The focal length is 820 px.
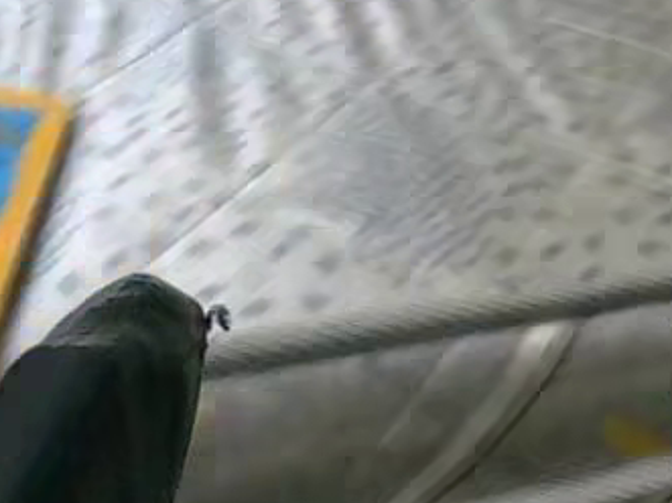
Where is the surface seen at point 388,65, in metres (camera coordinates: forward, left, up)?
(0.372, -0.024, 0.083)

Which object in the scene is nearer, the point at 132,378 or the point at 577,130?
the point at 132,378

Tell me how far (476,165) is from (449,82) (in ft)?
0.201

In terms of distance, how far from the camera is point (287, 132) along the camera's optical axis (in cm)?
33.0

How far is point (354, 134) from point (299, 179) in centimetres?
3.6

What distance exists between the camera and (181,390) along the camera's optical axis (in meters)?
0.091

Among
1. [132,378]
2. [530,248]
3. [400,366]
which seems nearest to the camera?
[132,378]

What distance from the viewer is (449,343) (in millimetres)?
254

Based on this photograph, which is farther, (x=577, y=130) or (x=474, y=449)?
(x=577, y=130)

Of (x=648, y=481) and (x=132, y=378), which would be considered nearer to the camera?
(x=132, y=378)

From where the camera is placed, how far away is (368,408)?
248 millimetres

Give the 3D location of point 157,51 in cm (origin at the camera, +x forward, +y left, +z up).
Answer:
(37.6, 7.8, 8.8)

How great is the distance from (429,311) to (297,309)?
42 millimetres

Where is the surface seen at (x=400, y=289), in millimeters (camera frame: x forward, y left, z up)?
(267, -21, -13)

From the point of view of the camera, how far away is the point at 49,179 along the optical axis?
0.999 feet

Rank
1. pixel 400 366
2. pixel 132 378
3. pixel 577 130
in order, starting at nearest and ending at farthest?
pixel 132 378 → pixel 400 366 → pixel 577 130

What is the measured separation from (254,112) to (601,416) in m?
0.181

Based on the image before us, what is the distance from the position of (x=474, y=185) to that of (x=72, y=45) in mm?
191

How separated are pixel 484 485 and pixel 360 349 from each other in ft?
0.212

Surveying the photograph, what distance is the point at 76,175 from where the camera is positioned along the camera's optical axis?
308mm

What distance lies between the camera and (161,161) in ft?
1.034

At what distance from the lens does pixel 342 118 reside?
339mm

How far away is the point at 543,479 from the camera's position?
0.271 meters
